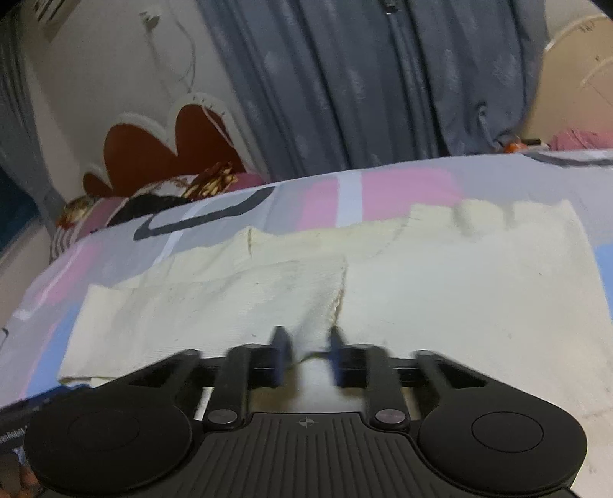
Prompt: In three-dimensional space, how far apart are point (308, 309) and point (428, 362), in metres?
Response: ~0.090 m

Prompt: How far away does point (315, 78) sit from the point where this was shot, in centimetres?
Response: ~86.3 cm

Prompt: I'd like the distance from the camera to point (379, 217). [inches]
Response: ~9.7 in

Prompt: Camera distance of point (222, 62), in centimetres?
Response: ~91.1 cm

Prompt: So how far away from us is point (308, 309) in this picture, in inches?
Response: ~6.4 in

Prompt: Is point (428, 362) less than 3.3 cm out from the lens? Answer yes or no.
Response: No

